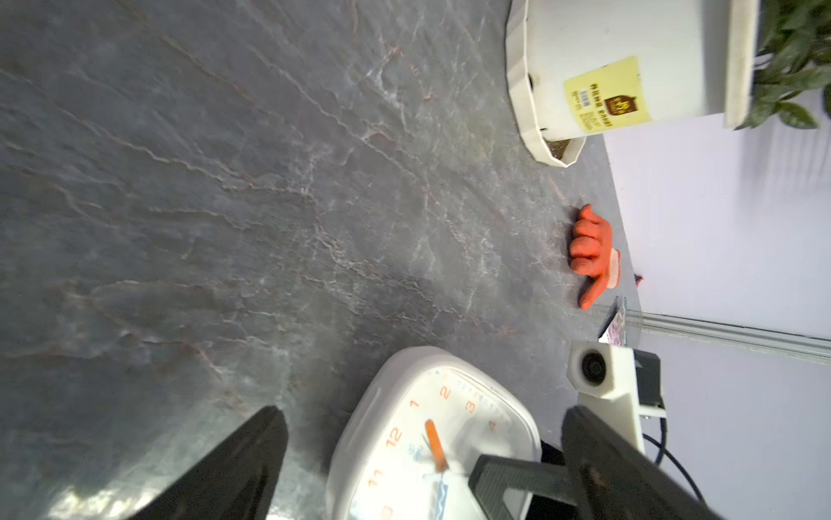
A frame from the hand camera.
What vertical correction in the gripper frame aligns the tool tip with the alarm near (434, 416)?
5.5 centimetres down.
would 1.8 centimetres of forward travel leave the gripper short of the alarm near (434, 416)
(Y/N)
Y.
